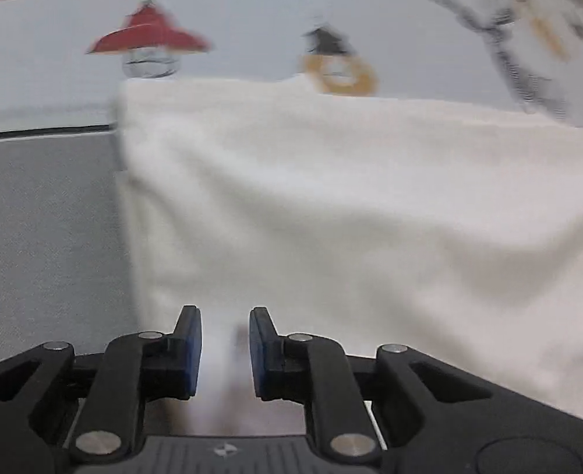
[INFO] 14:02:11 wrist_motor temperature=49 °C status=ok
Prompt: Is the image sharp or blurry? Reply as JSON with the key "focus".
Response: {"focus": "blurry"}

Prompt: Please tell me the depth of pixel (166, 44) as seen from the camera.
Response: 10.1 inches

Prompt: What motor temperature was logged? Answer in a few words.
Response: 49 °C

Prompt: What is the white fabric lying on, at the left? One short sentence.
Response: It is lying on a grey surface.

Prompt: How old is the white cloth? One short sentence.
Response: I can't tell the cloth's age from a photo.

